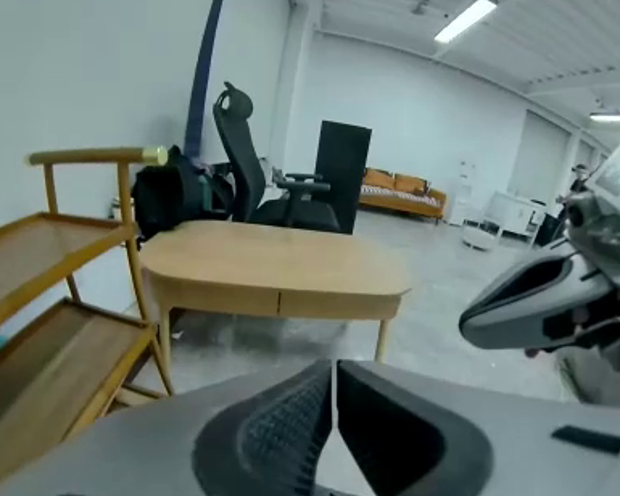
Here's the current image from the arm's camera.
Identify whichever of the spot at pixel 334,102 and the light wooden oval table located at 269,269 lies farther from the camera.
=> The spot at pixel 334,102.
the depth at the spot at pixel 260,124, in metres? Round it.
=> 2.41 m.
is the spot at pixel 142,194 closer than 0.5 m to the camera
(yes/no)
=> No.
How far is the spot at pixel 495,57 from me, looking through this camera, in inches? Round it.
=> 99 in.
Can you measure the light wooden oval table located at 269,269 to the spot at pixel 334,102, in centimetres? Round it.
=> 364 cm.
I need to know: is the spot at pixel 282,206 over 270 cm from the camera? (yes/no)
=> No.
